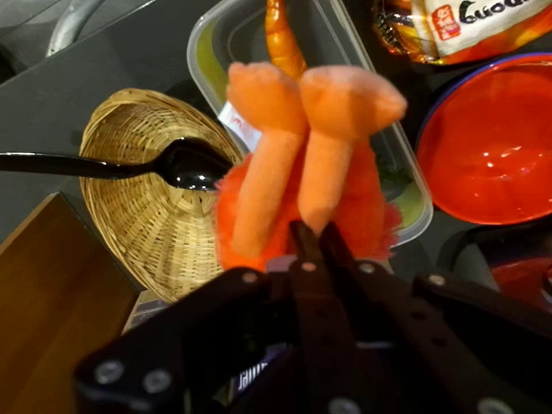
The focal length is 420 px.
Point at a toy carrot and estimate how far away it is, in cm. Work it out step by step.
Pixel: (286, 56)
Edge pixels: (267, 44), (294, 36)
Size in pixels = sqrt((294 - 267)^2 + (44 - 36)^2) = 28 px
True size: about 2.1 cm
Depth = focal length * true size / size in pixels = 420 * 2.1 / 28 = 31.5 cm
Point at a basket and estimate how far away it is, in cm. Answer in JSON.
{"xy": [153, 217], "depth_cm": 45.6}
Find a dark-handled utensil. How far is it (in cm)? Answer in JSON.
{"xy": [189, 164], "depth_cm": 40.4}
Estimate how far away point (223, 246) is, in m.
0.17
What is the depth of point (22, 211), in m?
0.50
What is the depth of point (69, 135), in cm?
42.9
